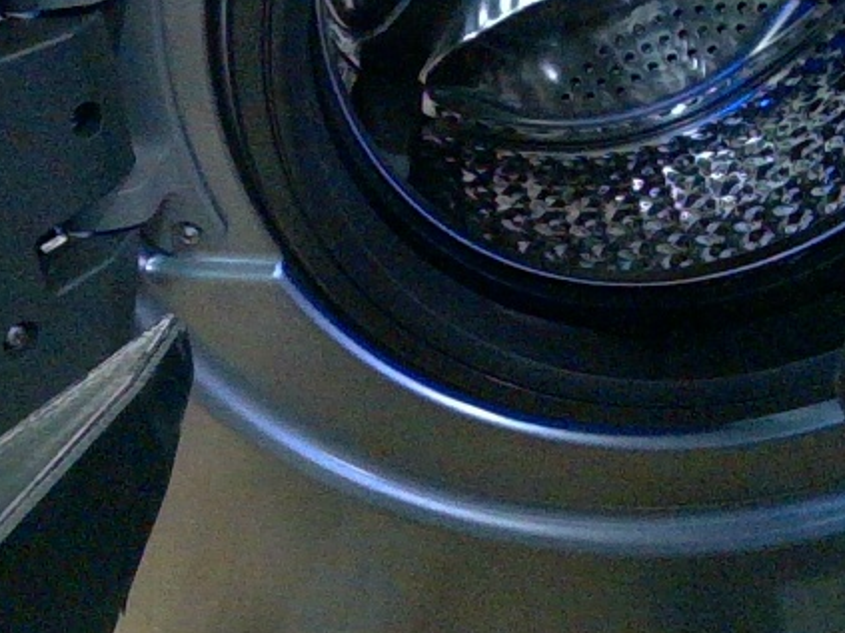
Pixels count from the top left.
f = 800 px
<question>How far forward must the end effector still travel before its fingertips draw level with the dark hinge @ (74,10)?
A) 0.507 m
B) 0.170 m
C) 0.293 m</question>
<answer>B</answer>
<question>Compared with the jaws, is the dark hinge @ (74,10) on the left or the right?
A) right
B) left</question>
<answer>B</answer>
